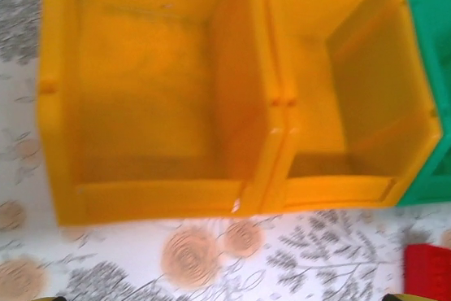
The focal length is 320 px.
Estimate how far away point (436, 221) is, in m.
0.302
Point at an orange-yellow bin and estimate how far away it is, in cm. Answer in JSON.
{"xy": [162, 124], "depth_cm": 23.1}
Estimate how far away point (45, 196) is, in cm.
19.9
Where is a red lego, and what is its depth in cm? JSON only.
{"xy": [429, 263], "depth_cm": 26.0}
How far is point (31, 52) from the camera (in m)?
0.215
